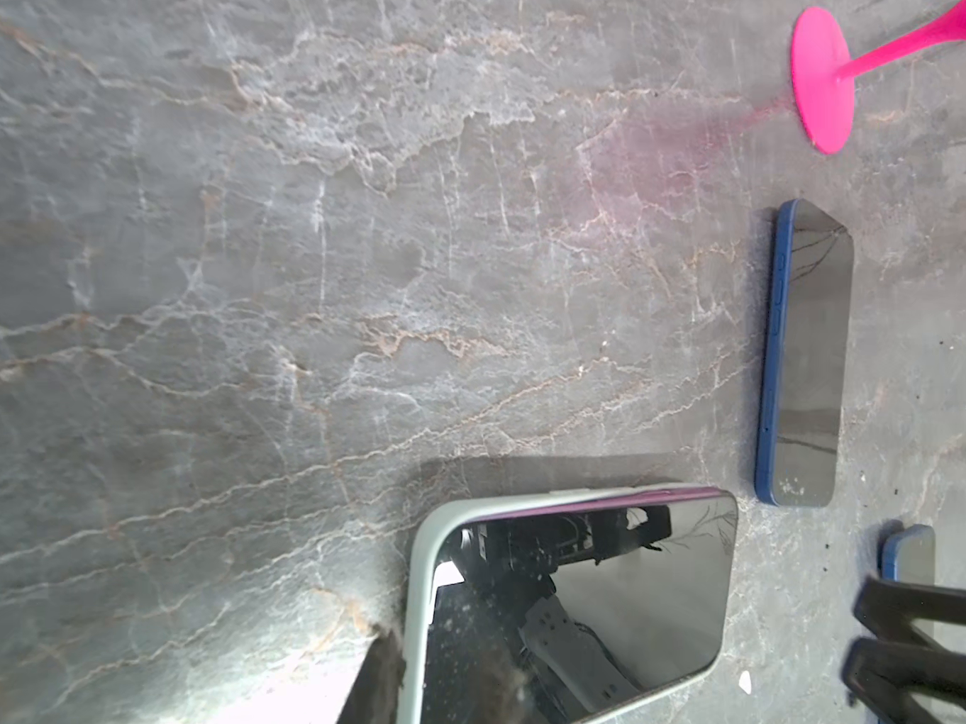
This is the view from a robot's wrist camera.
**Question:** If the blue-edged phone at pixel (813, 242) were removed, would the number of items to the right of the gripper, from the camera's view, go down?
**Answer:** Yes

**Question:** Assuming x increases rightward, does the blue-edged phone have a smaller x-coordinate than the image's centre pixel?
**Answer:** No

